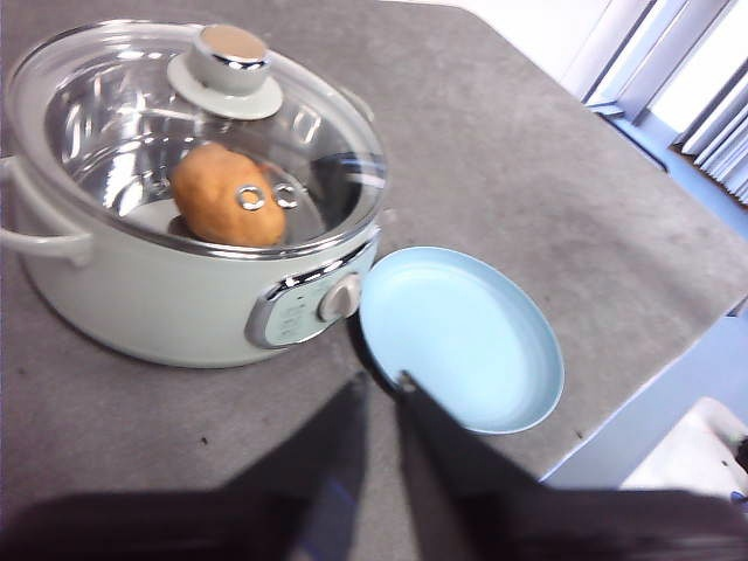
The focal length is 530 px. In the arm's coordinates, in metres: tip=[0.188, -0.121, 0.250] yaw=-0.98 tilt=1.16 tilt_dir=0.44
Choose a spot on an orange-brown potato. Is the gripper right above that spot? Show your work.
Orange-brown potato: pixel (228, 193)
Going straight down, the gripper lands: below the image
Error right in the image ≈ -0.066 m
Error up in the image ≈ 0.223 m
Image right, in the arm's axes = (cos(yaw), sin(yaw)) = (cos(-0.98), sin(-0.98)) = (0.557, -0.830)
Image up, in the arm's axes = (-sin(yaw), cos(yaw)) = (0.830, 0.557)
Move = error right * image right + error up * image up = -0.066 * (0.557, -0.830) + 0.223 * (0.830, 0.557) = (0.148, 0.179) m
New position = tip + move = (0.188, -0.121) + (0.148, 0.179) = (0.336, 0.058) m
Distance to move = sqrt(0.148^2 + 0.179^2) = 0.232 m
Lined up (within 0.02 m)? 0.232 >= 0.02, so no
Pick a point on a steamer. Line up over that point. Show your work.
Steamer: pixel (153, 304)
Going straight down, the gripper lands: below the image
Error right in the image ≈ -0.089 m
Error up in the image ≈ 0.135 m
Image right, in the arm's axes = (cos(yaw), sin(yaw)) = (cos(-0.98), sin(-0.98)) = (0.557, -0.830)
Image up, in the arm's axes = (-sin(yaw), cos(yaw)) = (0.830, 0.557)
Move = error right * image right + error up * image up = -0.089 * (0.557, -0.830) + 0.135 * (0.830, 0.557) = (0.062, 0.149) m
New position = tip + move = (0.188, -0.121) + (0.062, 0.149) = (0.250, 0.028) m
Distance to move = sqrt(0.062^2 + 0.149^2) = 0.161 m
Lined up before the move (within 0.02 m)? 0.161 >= 0.02, so no
